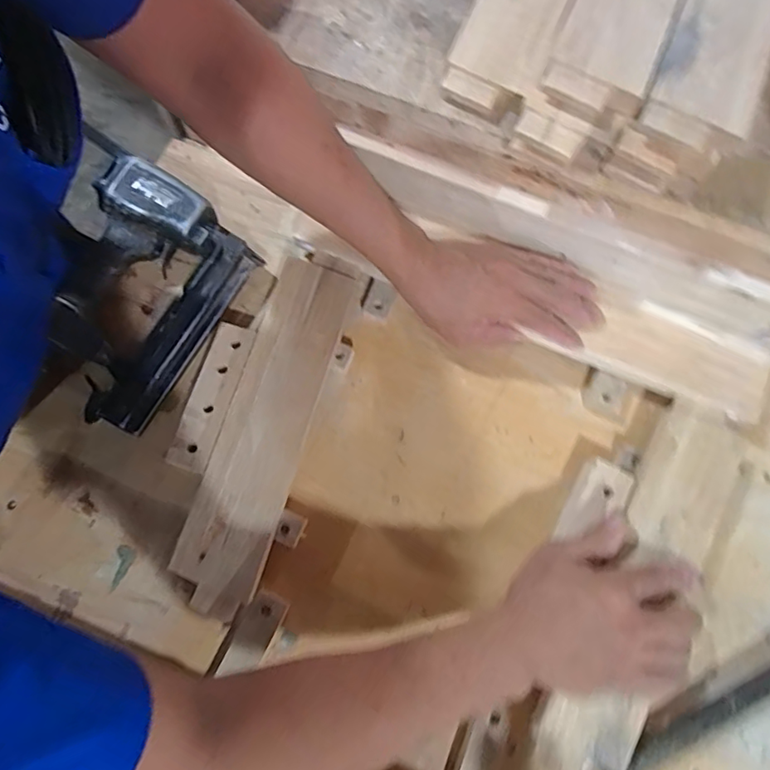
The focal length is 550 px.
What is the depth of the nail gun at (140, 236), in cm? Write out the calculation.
Endpoints: (222, 226), (85, 418)
Physical size ≈ 22.5 cm
Size in the image = √((222 - 85)² + (418 - 226)²) = 236 px
Depth = focal length × physical size / size in the image = 550 × 22.5 / 236 = 52.4 cm
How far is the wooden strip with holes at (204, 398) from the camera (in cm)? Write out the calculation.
Endpoints: (239, 327), (184, 469)
Physical size ≈ 13.9 cm
Size in the image = √((239 - 184)² + (469 - 327)²) = 152 px
Depth = focal length × physical size / size in the image = 550 × 13.9 / 152 = 50.3 cm
